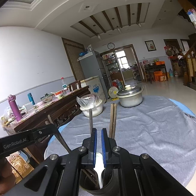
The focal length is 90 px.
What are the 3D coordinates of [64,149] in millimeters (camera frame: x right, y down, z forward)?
(-168, 252, 388)

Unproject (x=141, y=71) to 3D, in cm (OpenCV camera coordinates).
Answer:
(215.8, -136.8, 418.2)

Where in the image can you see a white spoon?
(98, 167)

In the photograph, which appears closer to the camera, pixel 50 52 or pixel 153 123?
pixel 153 123

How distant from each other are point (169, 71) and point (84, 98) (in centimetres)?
482.7

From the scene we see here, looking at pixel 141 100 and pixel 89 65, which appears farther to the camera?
pixel 89 65

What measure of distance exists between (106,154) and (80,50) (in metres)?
4.121

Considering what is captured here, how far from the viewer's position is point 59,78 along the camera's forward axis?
6.994 ft

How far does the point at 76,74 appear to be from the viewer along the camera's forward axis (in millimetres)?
2856

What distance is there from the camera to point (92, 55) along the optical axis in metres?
2.930

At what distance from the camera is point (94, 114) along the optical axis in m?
0.661

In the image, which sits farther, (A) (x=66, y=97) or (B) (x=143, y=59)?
(B) (x=143, y=59)

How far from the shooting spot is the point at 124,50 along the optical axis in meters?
4.288

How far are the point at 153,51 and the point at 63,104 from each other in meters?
4.844

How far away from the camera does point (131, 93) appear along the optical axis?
0.597 meters

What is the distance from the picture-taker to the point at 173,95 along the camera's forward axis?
5.833 ft

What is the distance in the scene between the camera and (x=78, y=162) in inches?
2.27

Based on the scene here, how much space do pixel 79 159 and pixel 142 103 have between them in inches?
25.02
